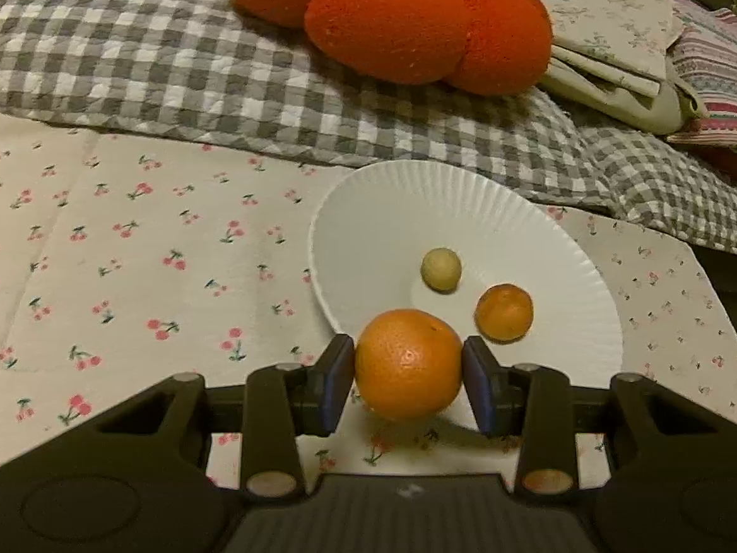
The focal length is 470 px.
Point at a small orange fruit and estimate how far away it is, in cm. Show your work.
Position in the image: (504, 313)
Opposite edges: (476, 304), (532, 323)
Span in the image = √((532 − 476)² + (323 − 304)²) = 59 px
Physical span ≈ 3.7 cm
Depth = focal length × physical span / span in the image = 470 × 3.7 / 59 = 29.5 cm
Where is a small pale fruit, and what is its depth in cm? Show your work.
Position in the image: (441, 270)
Opposite edges: (434, 291), (448, 249)
Span in the image = √((448 − 434)² + (291 − 249)²) = 44 px
Physical span ≈ 2.9 cm
Depth = focal length × physical span / span in the image = 470 × 2.9 / 44 = 31.0 cm
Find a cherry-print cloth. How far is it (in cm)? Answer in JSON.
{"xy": [100, 253], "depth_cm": 23.2}
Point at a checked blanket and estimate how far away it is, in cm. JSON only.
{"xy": [100, 51], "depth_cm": 28.1}
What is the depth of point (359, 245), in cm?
28.2
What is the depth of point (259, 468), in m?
0.062
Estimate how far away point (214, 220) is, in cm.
28.0
